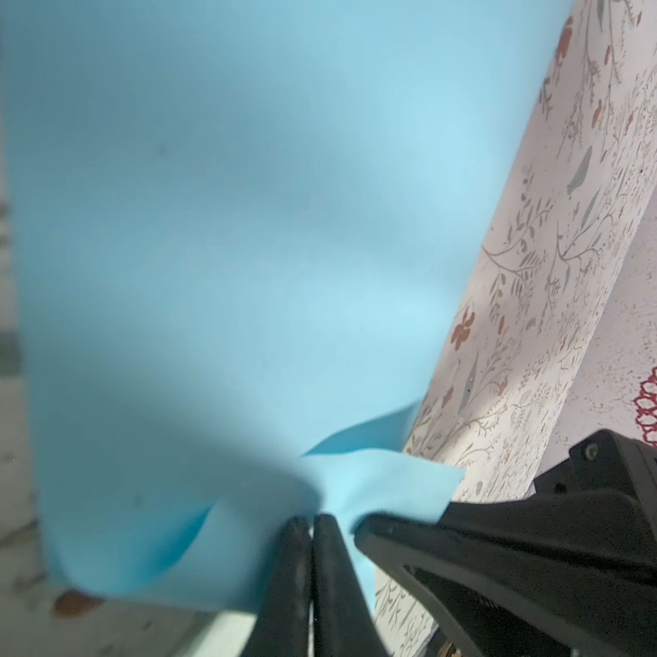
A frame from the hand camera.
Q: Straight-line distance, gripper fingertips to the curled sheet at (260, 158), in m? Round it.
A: 0.08
